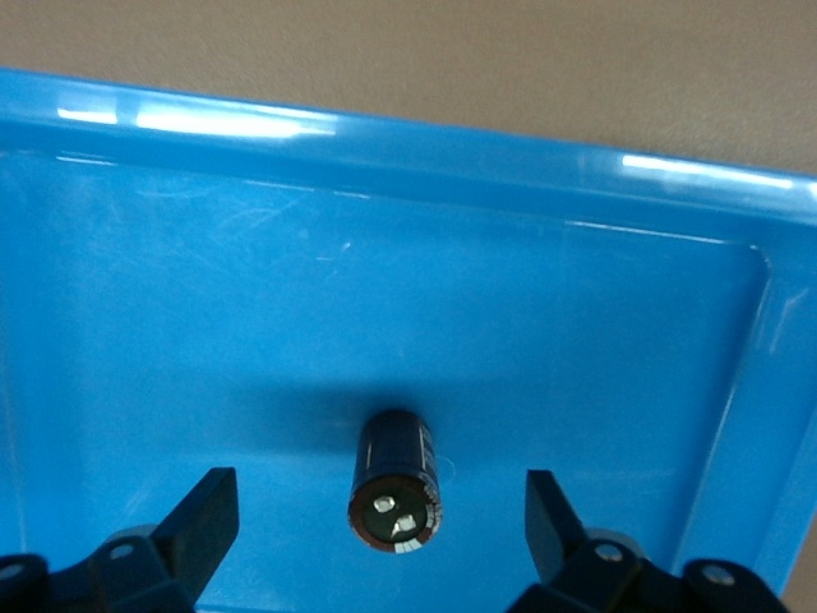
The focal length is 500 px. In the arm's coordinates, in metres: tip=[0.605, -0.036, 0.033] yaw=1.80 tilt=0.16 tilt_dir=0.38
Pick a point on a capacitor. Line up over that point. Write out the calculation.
Capacitor: pixel (397, 480)
Spot straight below the gripper: (381, 499)
Error right in the picture ≈ 0.006 m
Error up in the picture ≈ 0.012 m
Picture right, in the arm's axes = (cos(yaw), sin(yaw)) = (cos(1.80), sin(1.80)) = (-0.227, 0.974)
Picture up, in the arm's axes = (-sin(yaw), cos(yaw)) = (-0.974, -0.227)
Move = error right × picture right + error up × picture up = 0.006 × (-0.227, 0.974) + 0.012 × (-0.974, -0.227) = (-0.013, 0.003) m
Goal = tip + move = (0.605, -0.036) + (-0.013, 0.003) = (0.592, -0.033) m
Distance to move = √((-0.013)² + 0.003²) = 0.013 m
Lined up to begin with (within 0.02 m)? 0.013 < 0.02, so yes
